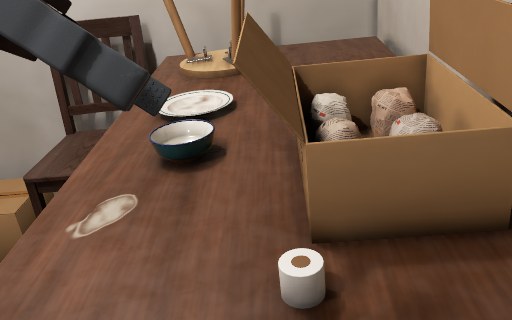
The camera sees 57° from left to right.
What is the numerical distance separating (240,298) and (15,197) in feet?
5.676

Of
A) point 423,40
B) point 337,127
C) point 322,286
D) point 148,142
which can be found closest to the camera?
point 322,286

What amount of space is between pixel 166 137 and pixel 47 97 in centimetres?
136.8

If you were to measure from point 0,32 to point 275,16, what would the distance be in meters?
1.878

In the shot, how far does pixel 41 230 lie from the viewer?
805mm

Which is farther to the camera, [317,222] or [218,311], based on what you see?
[317,222]

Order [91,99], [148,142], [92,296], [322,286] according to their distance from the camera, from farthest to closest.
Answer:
[91,99]
[148,142]
[92,296]
[322,286]

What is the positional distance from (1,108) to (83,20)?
0.623 m

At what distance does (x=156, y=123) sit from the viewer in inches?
48.27

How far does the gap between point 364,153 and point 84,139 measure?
5.393ft

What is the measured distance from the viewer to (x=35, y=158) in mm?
2302

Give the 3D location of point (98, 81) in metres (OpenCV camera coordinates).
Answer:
(-0.069, -0.034, 0.209)

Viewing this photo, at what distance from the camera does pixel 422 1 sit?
1.367 metres

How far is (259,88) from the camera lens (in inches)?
23.57

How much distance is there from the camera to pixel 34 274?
0.696m

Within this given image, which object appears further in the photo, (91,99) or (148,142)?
(91,99)

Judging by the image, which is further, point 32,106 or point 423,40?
point 32,106

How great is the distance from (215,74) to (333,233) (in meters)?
0.983

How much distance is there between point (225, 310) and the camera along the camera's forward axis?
23.19 inches

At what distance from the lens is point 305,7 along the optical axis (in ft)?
6.465

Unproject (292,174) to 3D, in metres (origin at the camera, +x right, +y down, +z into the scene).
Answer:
(0.069, 0.027, 0.896)

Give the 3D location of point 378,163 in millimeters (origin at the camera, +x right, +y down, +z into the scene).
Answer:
(164, 5, 635)

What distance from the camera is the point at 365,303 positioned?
57.6cm
